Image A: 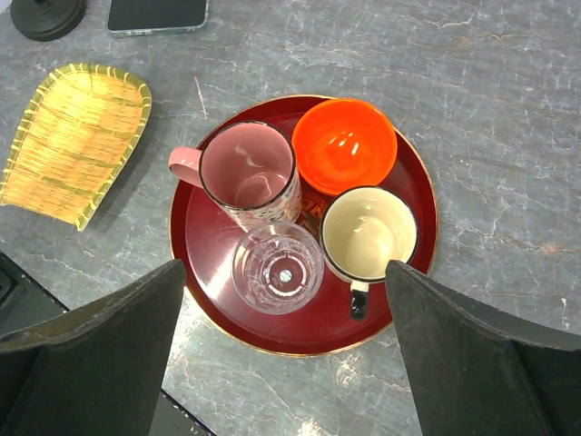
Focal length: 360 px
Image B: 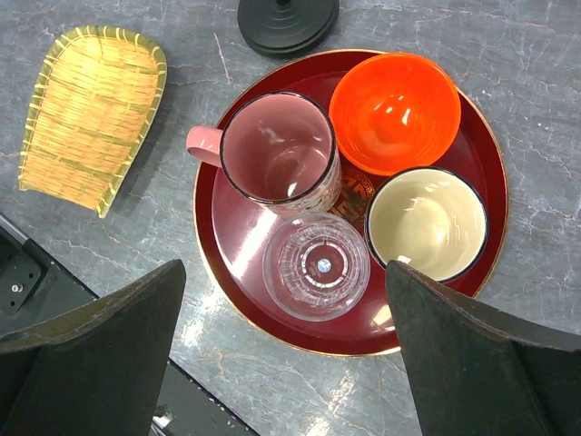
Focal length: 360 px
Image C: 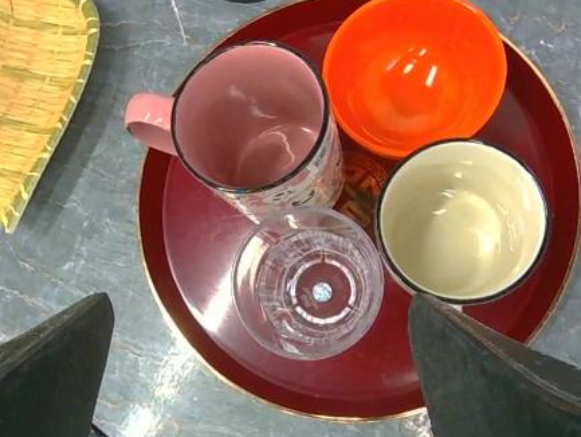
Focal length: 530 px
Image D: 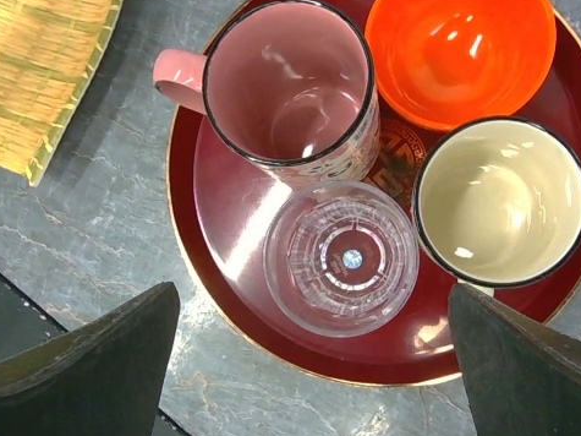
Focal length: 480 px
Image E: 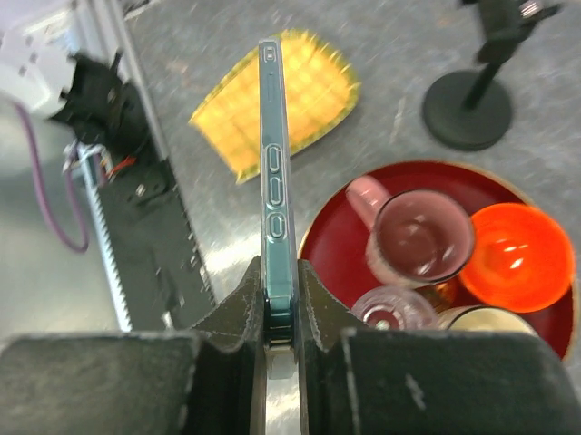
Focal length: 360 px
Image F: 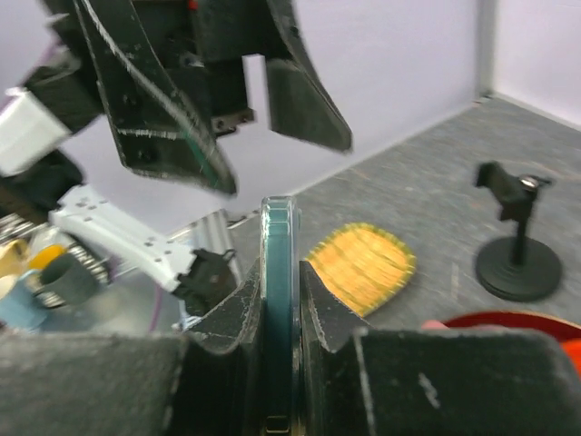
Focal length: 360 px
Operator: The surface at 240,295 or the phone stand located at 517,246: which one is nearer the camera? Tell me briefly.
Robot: That would be the surface at 240,295.
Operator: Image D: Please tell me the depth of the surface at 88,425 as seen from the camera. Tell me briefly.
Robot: It's 94 millimetres away.
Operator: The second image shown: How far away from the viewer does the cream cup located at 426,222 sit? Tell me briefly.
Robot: Roughly 335 millimetres from the viewpoint.
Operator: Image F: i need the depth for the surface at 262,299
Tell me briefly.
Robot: Approximately 102 millimetres.
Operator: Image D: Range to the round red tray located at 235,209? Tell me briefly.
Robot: It's roughly 361 millimetres from the lens.
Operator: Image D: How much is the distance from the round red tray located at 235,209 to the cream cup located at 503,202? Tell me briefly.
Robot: About 189 millimetres.
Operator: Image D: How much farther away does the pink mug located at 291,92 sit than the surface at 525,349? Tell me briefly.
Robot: About 238 millimetres.
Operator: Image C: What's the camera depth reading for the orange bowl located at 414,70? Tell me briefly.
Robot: The orange bowl located at 414,70 sits about 356 millimetres away.
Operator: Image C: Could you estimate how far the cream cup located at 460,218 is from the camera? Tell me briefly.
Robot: The cream cup located at 460,218 sits about 354 millimetres away.
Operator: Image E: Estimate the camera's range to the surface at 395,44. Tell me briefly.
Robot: I'd estimate 504 millimetres.
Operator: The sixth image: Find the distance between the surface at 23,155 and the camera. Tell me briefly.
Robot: About 393 millimetres.
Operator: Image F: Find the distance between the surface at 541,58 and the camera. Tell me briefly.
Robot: Maybe 716 millimetres.
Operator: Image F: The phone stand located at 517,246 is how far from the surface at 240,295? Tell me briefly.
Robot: I'd say 495 millimetres.
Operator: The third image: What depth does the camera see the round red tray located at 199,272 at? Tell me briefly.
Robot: Its depth is about 389 millimetres.
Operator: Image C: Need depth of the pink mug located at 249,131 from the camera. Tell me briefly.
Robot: About 369 millimetres from the camera.
